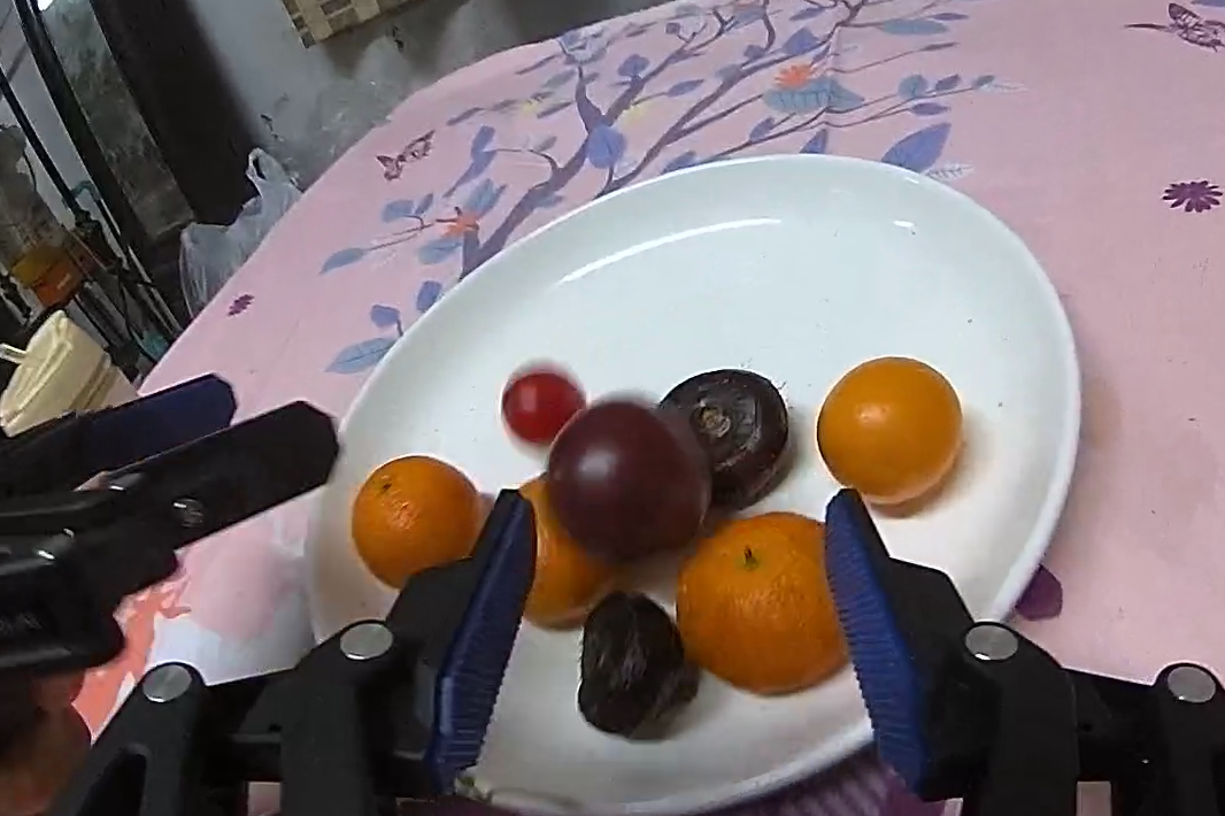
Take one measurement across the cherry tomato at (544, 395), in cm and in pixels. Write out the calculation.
Real span ≈ 2.6 cm
Opposite edges: (512, 431), (565, 374)
Apparent span = √((565 - 512)² + (431 - 374)²) = 78 px
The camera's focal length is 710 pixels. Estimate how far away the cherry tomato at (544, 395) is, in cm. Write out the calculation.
Distance from the camera = focal length × real span / apparent span = 710 × 2.6 / 78 = 23.7 cm
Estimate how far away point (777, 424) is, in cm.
19.8
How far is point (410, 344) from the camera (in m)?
0.288
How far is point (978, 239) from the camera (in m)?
0.218
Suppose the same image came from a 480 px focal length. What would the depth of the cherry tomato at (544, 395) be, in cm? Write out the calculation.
Distance from the camera = focal length × real span / apparent span = 480 × 2.6 / 78 = 16.0 cm
